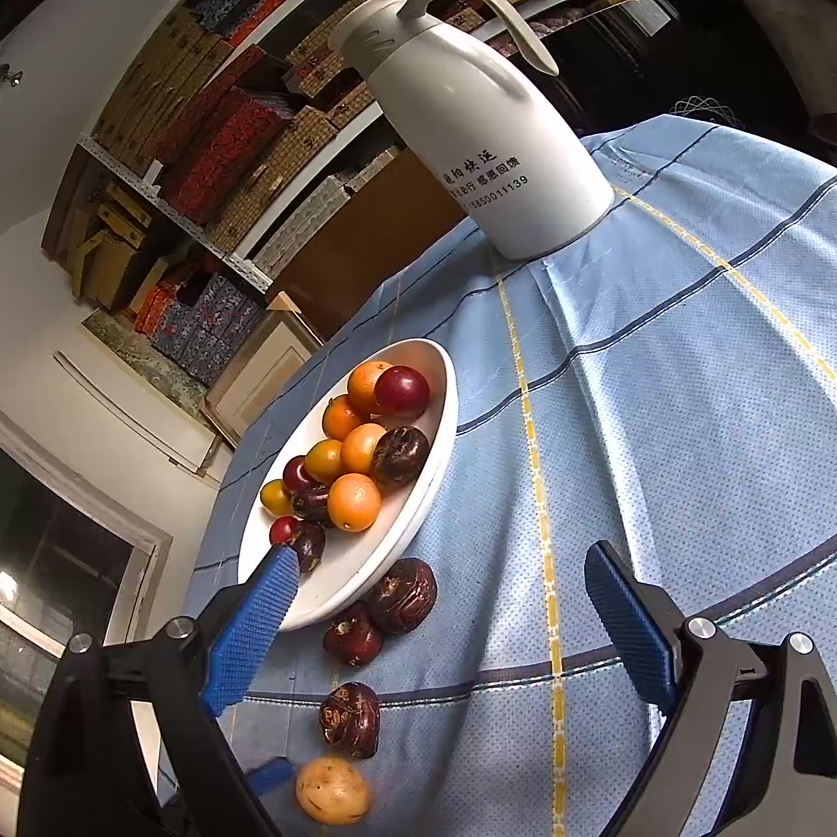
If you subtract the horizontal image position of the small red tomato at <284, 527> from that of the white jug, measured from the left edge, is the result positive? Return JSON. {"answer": "yes"}
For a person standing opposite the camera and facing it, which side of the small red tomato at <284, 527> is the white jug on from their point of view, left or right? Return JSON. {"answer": "left"}
